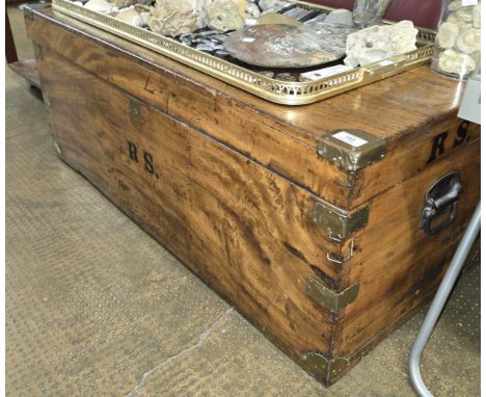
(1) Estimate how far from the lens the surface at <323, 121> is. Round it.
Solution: 54 inches
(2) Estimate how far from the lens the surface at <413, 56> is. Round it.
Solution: 62 inches
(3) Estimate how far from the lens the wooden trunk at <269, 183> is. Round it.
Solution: 56 inches
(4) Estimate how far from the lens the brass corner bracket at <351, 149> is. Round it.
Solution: 50 inches
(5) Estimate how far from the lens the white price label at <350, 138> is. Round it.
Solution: 51 inches
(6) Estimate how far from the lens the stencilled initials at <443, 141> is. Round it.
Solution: 56 inches
